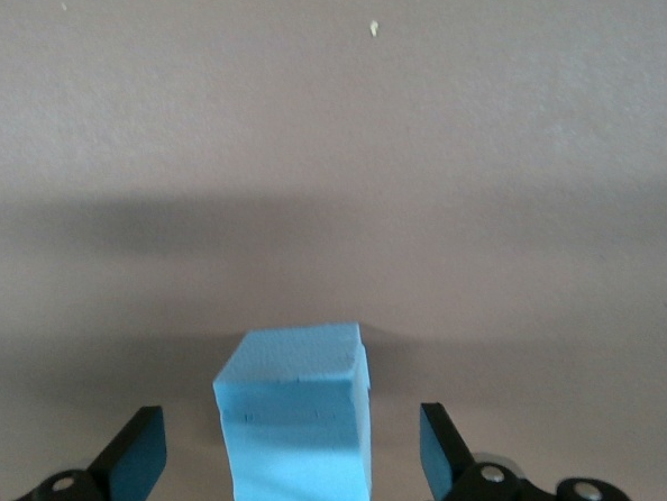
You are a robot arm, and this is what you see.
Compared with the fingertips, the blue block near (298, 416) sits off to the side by 0.2 centimeters to the right.
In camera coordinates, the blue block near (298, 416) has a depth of 16.1 centimeters.
